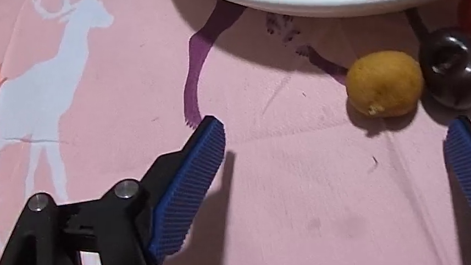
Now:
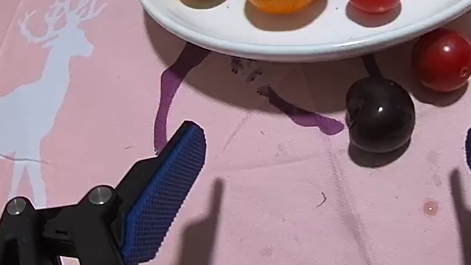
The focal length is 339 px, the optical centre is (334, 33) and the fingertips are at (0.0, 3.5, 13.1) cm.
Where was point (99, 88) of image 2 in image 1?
[121, 59]
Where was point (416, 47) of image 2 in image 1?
out of view
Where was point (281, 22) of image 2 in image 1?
out of view
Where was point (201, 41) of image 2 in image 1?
out of view
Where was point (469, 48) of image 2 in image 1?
out of view
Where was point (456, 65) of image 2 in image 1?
out of view
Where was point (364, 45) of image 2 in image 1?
out of view
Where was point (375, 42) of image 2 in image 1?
out of view
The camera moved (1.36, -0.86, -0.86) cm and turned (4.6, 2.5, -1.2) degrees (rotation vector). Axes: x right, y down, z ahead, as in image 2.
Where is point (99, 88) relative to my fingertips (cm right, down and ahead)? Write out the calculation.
Same point in image 1: (121, 59)
Lens distortion: too large to triangulate
Depth ≈ 16.9 cm
Right of the camera ≈ -14.4 cm
Down from the camera ≈ 3.4 cm
From the fingertips = (right, down, depth) - fingertips = (-14.4, 3.4, 16.9) - (0.0, 3.5, 13.1) = (-14.4, -0.1, 3.8) cm
Would closing now pinch that exact spot? no
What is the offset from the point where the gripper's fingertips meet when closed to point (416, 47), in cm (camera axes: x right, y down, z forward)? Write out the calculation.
Same point in image 1: out of view, so can't triangulate
Depth ≈ 15.1 cm
Right of the camera = (x - centre x) × depth / focal length = (416 - 334) × 15.1 / 339 = 3.7 cm
Down from the camera = (y - centre y) × depth / focal length = (47 - 33) × 15.1 / 339 = 0.6 cm
From the fingertips = (right, down, depth) - fingertips = (3.7, 0.6, 15.1) - (0.0, 3.5, 13.1) = (3.7, -2.9, 2.0) cm
Would closing now pinch that exact spot? no
